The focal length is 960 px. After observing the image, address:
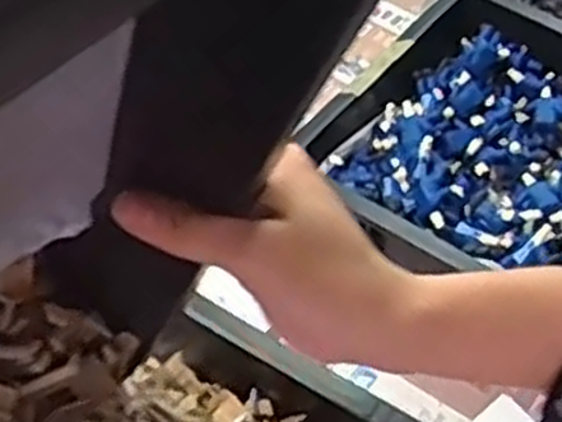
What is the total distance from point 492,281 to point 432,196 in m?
0.463

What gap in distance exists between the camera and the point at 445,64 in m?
0.993

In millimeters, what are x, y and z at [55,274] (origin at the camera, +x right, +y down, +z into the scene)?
(-110, 31, 506)

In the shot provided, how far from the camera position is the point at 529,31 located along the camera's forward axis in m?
0.952

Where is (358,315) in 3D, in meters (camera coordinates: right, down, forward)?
(0.028, 0.038, 0.350)

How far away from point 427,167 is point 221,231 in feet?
1.781

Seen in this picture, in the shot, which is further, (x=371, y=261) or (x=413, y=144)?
(x=413, y=144)

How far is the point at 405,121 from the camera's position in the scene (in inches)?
35.24

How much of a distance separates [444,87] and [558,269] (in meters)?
0.581

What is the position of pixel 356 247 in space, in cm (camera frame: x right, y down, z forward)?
(2.8, 1.4, 35.2)

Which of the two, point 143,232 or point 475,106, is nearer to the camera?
point 143,232

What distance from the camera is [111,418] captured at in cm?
48.2

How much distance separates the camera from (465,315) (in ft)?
1.173

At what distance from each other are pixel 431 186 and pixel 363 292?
503 mm

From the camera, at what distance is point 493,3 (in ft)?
3.144

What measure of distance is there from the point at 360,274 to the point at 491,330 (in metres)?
0.056

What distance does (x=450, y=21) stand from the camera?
983 mm

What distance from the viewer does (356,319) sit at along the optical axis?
350 millimetres

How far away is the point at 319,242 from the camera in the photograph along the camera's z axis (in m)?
0.345

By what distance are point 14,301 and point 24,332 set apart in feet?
0.053
